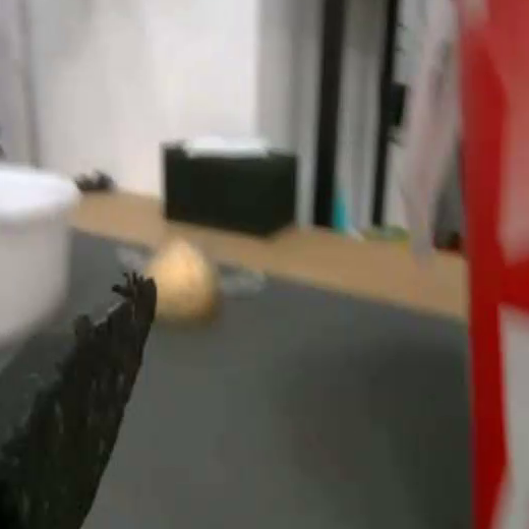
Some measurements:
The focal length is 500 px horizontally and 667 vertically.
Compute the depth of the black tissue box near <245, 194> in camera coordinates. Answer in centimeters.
79.4

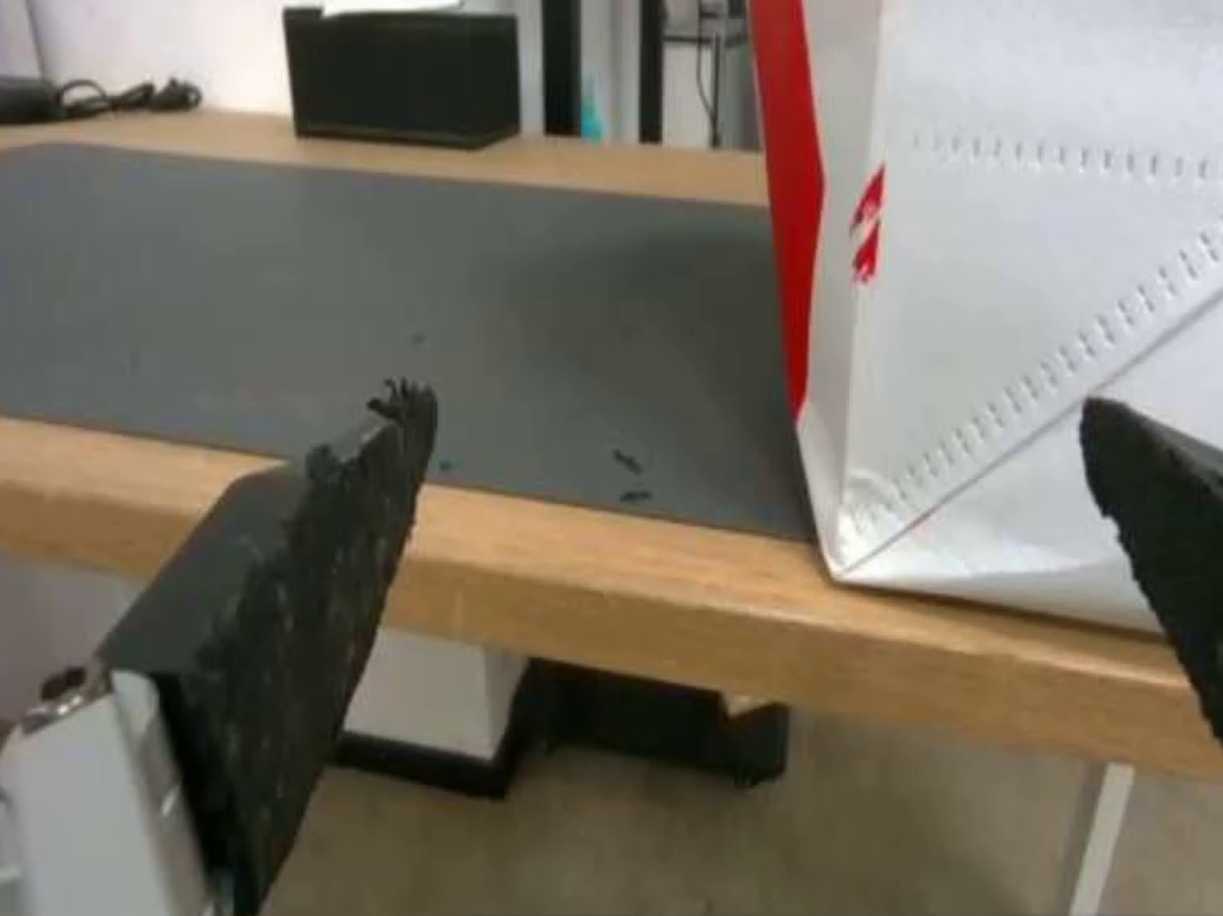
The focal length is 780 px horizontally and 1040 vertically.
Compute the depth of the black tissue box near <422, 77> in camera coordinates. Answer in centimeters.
77.0

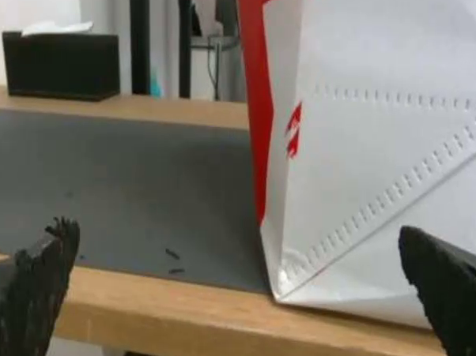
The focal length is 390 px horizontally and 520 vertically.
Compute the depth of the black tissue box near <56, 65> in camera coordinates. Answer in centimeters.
77.7

